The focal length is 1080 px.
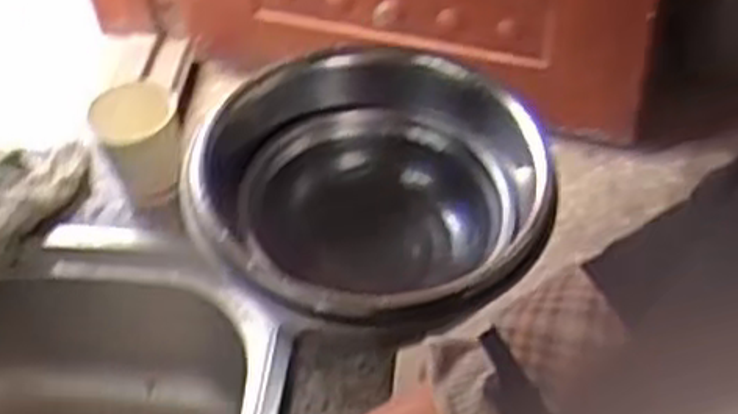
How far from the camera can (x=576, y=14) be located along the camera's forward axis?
75.13 inches

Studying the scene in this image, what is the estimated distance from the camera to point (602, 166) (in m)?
2.075

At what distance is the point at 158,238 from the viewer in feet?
2.934

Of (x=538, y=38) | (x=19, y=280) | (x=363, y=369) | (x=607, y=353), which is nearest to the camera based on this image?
(x=607, y=353)

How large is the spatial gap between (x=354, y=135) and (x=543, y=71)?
1.161m

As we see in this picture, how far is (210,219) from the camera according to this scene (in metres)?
0.754

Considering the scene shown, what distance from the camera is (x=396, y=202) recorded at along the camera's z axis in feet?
2.936

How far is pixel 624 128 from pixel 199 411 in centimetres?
132.1

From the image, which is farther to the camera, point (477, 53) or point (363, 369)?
point (477, 53)

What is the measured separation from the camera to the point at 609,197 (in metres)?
2.053

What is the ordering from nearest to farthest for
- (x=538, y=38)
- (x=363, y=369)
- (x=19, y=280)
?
1. (x=363, y=369)
2. (x=19, y=280)
3. (x=538, y=38)

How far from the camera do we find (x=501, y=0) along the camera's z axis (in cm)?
189.3

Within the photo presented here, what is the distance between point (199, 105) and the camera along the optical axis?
2338 millimetres

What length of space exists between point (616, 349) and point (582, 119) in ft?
5.389

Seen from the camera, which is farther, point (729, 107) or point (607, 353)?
point (729, 107)

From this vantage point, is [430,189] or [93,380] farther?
[93,380]

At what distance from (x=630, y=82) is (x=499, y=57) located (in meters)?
0.250

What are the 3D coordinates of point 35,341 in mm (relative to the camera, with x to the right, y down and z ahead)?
(-282, 114, 916)

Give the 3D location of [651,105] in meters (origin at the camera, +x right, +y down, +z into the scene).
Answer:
(0.536, -0.193, 2.056)

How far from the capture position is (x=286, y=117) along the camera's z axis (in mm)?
880

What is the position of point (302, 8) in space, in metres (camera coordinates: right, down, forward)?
(-0.128, -0.384, 2.097)

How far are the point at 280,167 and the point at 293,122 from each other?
4.7 cm

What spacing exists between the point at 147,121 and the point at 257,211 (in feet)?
0.439
